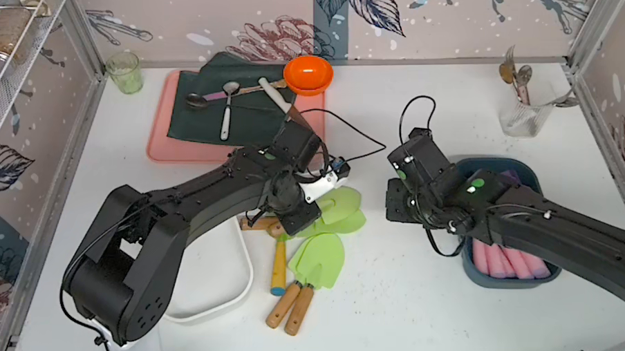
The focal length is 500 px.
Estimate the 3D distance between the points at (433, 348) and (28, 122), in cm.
86.9
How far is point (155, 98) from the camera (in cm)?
117.0
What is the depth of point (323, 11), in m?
1.189
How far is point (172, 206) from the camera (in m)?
0.532
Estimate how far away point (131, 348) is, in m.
0.527
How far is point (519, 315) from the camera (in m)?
0.848
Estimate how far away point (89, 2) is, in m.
1.145
